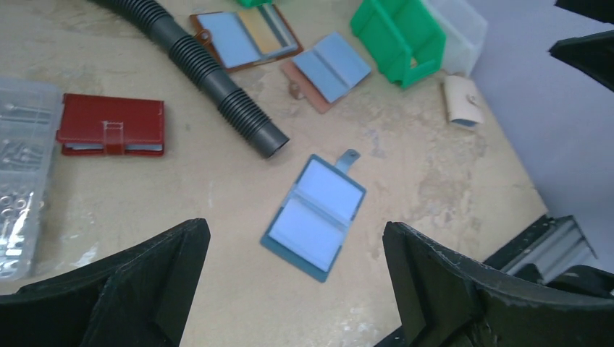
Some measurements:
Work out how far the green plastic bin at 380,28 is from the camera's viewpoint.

The green plastic bin at 380,28 sits about 55.6 centimeters away.

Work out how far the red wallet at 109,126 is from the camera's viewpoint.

The red wallet at 109,126 sits about 35.0 centimeters away.

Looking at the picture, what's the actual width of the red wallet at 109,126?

I'd put it at 7.0 centimeters.

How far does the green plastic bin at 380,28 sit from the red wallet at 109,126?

Roughly 45.7 centimeters.

